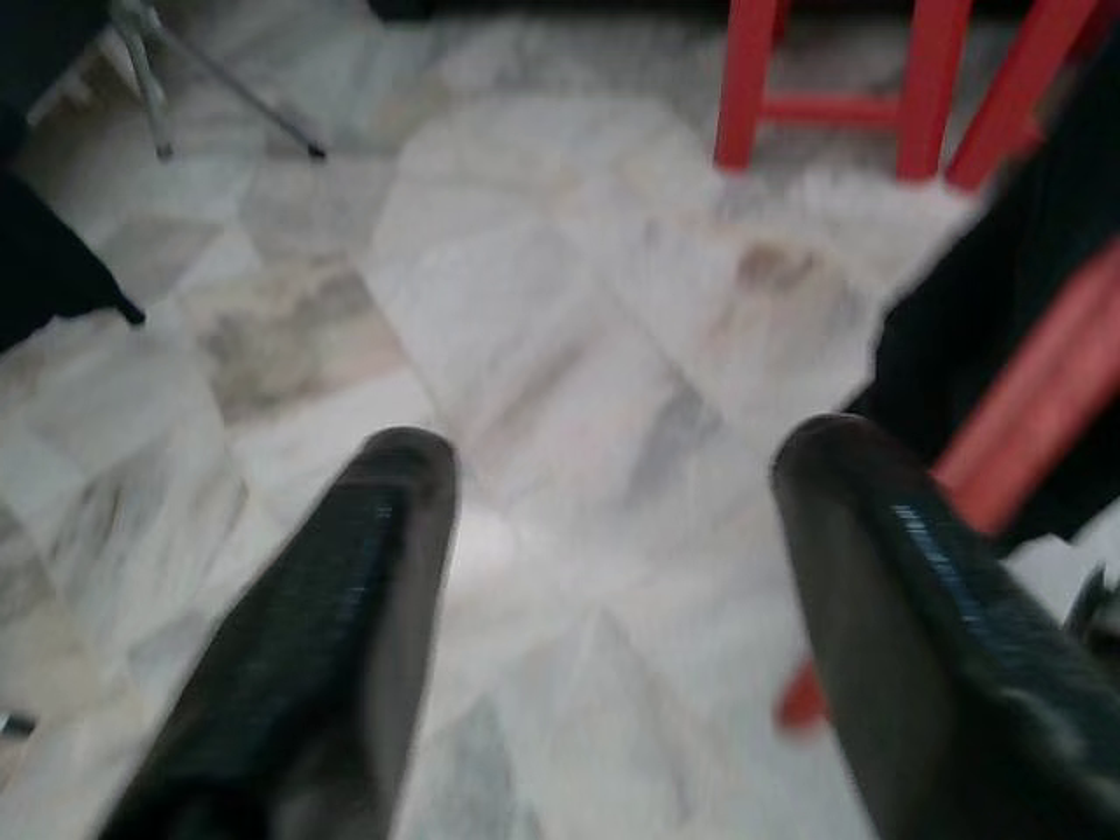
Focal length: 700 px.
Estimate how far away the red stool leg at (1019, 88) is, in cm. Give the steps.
True span ≈ 5.8 cm
Edge pixels: (998, 76), (1037, 99)
Apparent span = √((1037 − 998)² + (99 − 76)²) = 45 px
Distance from the camera = focal length × true span ÷ apparent span = 700 × 5.8 ÷ 45 = 90.2 cm
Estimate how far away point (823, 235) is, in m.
1.035
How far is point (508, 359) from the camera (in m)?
1.045
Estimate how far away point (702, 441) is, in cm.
92.4
